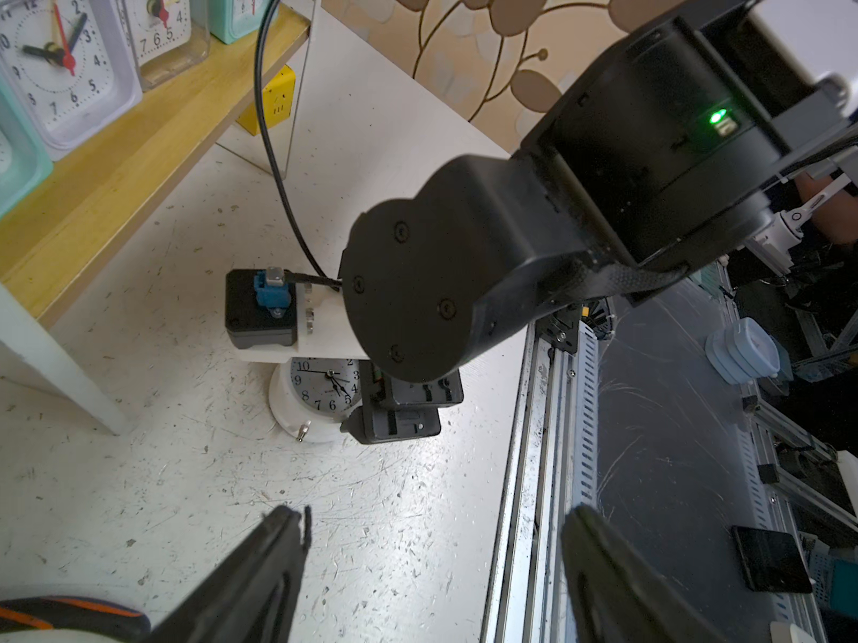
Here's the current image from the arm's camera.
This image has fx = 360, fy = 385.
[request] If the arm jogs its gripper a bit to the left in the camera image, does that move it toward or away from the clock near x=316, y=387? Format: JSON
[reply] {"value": "toward"}
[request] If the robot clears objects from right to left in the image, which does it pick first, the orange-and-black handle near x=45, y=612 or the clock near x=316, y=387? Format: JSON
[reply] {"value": "the clock"}
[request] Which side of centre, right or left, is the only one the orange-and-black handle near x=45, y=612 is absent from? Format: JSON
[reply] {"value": "right"}
